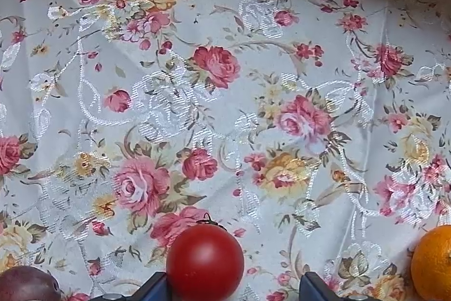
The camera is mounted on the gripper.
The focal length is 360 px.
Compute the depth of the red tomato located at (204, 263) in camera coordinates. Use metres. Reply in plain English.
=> The red tomato located at (204, 263) lies at roughly 0.133 metres from the camera.
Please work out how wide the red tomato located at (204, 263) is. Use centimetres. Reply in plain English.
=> A grasp on the red tomato located at (204, 263) requires a jaw opening of about 3.2 centimetres.
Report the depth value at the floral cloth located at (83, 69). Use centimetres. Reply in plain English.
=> The floral cloth located at (83, 69) is at a depth of 17.6 centimetres.
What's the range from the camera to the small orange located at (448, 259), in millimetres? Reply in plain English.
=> The camera is separated from the small orange located at (448, 259) by 151 millimetres.
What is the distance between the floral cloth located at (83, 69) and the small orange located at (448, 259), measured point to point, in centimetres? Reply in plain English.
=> The segment joining the floral cloth located at (83, 69) and the small orange located at (448, 259) has a length of 21.2 centimetres.
